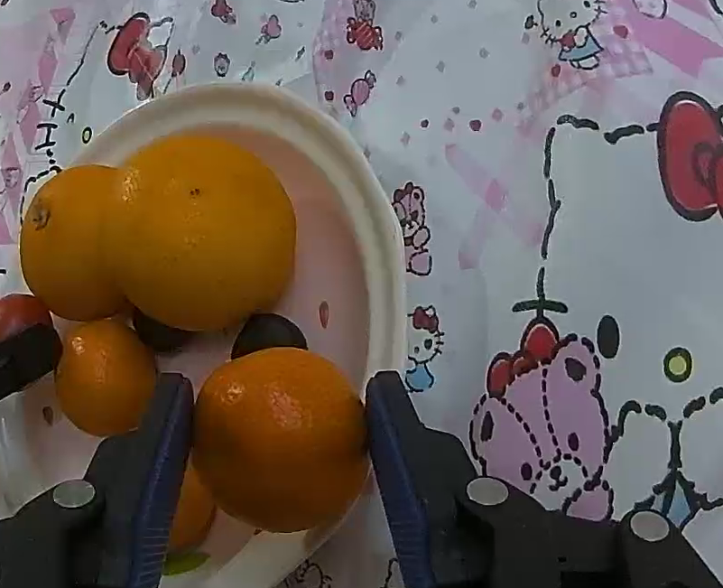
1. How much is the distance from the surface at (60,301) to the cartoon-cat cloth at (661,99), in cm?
~20.9 cm
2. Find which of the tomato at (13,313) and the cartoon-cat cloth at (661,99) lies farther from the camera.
The tomato.
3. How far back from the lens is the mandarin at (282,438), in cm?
The depth is 10.4 cm.
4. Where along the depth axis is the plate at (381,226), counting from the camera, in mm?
Depth: 155 mm.
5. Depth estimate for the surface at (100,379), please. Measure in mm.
Close to 175 mm.
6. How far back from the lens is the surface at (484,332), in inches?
I'd estimate 5.8 in.
